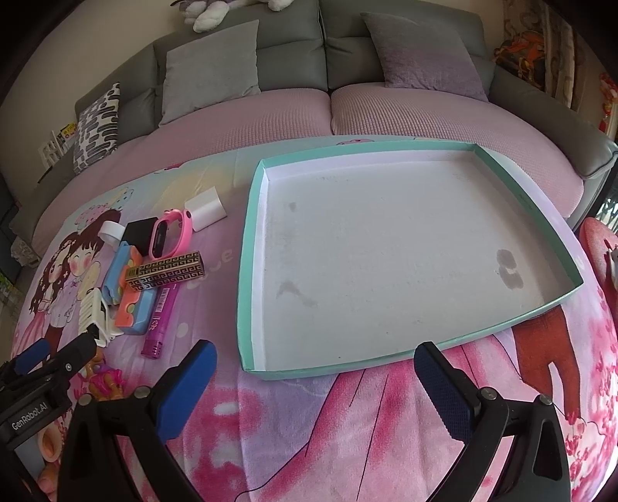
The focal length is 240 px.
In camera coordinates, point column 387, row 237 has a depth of 20 centimetres.
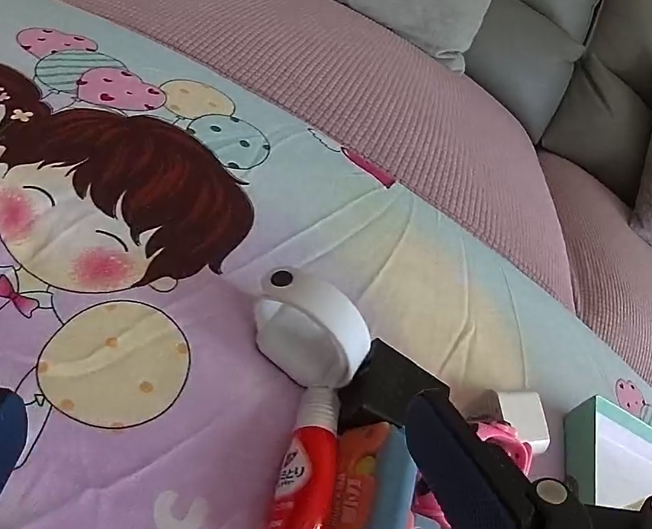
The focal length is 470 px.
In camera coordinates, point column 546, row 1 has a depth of 80 centimetres.
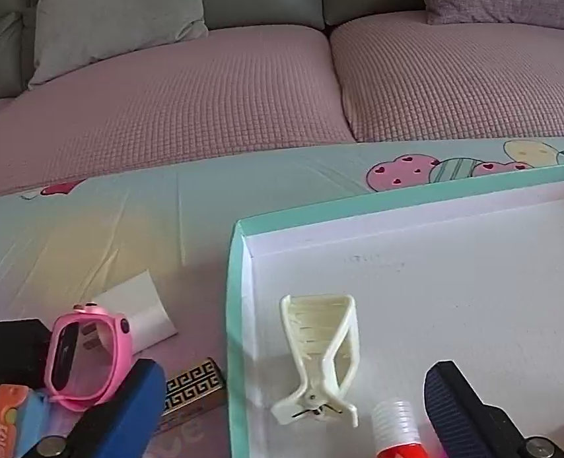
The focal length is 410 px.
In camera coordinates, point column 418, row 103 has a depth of 42 centimetres.
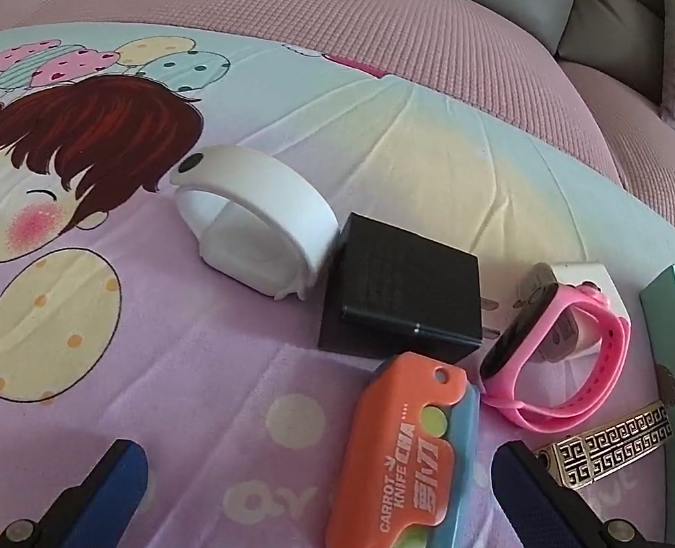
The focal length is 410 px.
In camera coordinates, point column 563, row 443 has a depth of 12 centimetres.
